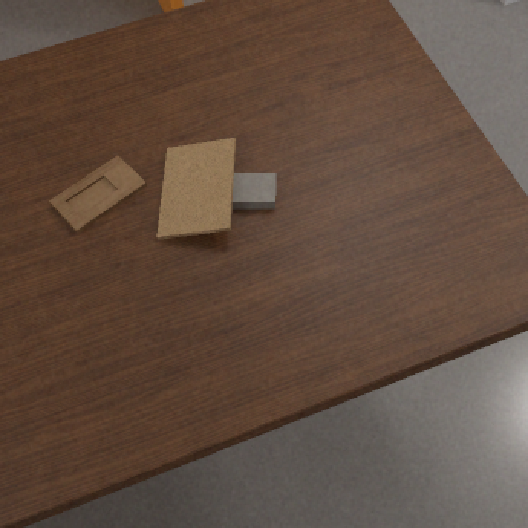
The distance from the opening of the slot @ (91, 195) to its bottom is 0.2 inches.
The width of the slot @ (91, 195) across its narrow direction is 1.4 inches.
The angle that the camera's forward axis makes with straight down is 32°.
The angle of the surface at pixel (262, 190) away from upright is 90°.
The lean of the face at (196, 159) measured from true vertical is 77°.
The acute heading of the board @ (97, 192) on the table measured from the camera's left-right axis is 42°.
